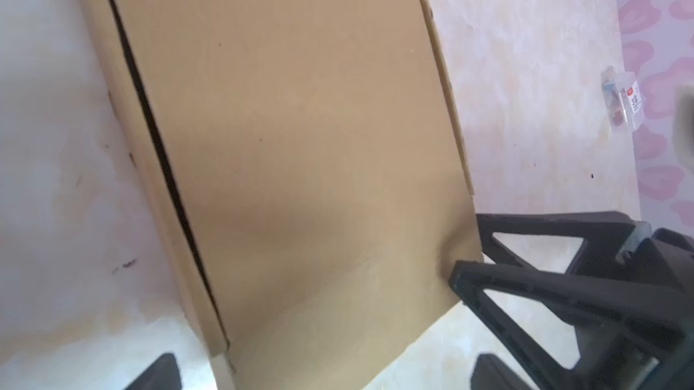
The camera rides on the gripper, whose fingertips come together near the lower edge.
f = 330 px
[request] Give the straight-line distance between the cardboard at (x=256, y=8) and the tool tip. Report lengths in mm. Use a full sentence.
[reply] Right now, the cardboard is 117mm from the gripper tips.
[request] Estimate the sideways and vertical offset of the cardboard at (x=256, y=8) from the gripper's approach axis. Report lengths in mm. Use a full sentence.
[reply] The sideways and vertical offset from the gripper's axis to the cardboard at (x=256, y=8) is 24mm to the left and 86mm up.
